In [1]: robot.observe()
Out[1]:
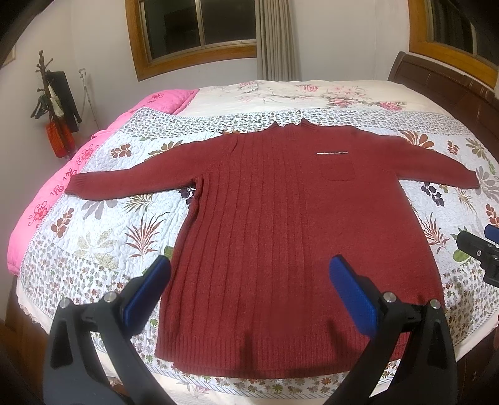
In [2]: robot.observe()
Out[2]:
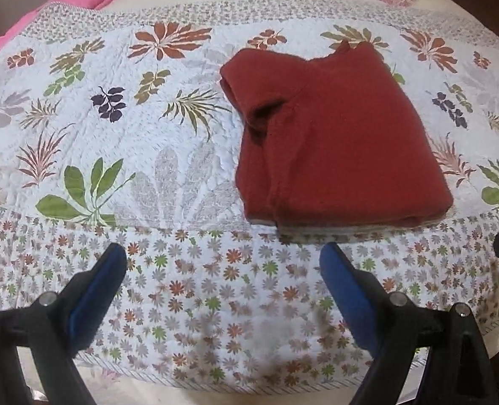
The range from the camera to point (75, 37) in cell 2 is 43.9 cm.
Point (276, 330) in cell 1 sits 20.8 cm from the camera.
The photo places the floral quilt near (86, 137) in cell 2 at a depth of 29.5 cm.
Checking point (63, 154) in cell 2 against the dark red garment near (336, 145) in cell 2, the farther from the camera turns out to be point (63, 154) in cell 2.
